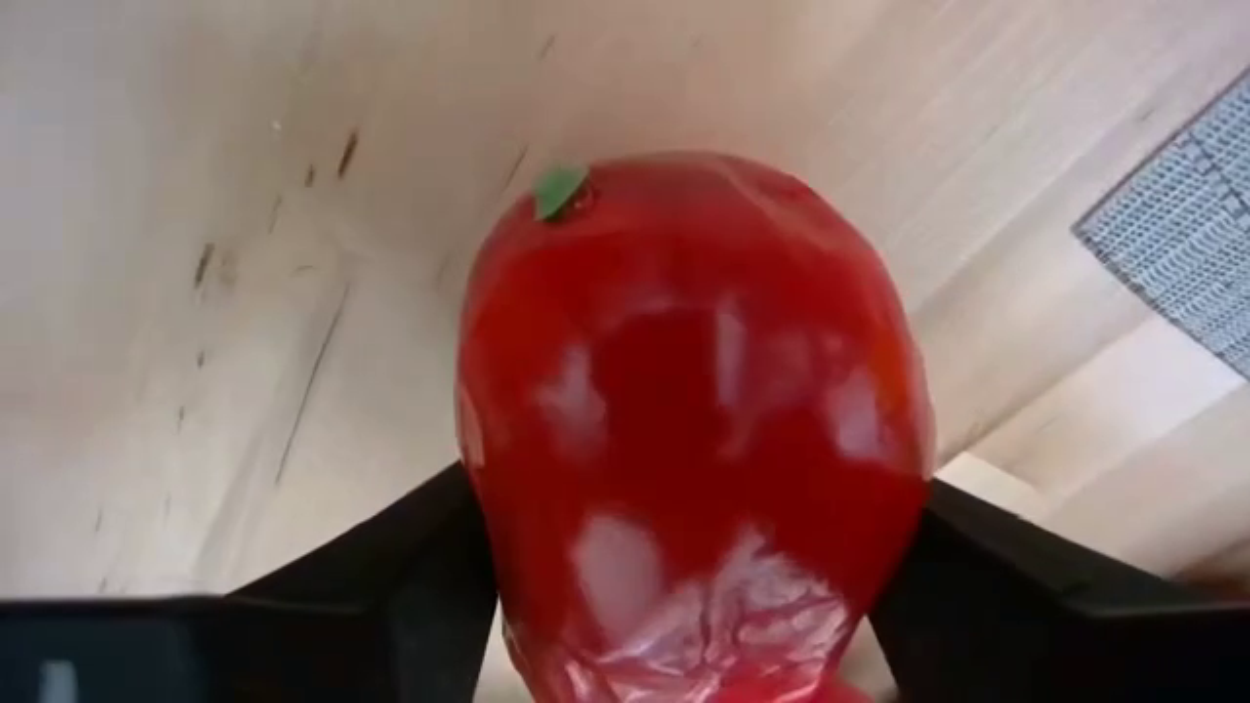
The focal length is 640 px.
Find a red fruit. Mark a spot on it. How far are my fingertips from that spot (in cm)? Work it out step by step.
Where the fingertips would meet: pixel (681, 463), depth ≈ 10.9 cm
Red fruit: pixel (692, 401), depth ≈ 6.5 cm
Forward = object depth − fingertip depth = 6.5 − 10.9 = -4.4 cm
Right of the fingertips ≈ -0.3 cm
Down from the fingertips ≈ -1.4 cm
Distance = √(forward² + right² + down²) = √((-4.4)² + (-0.3)² + (-1.4)²) = 4.6 cm
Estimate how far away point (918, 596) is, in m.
0.080
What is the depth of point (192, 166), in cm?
7.9
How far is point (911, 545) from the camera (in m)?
0.080
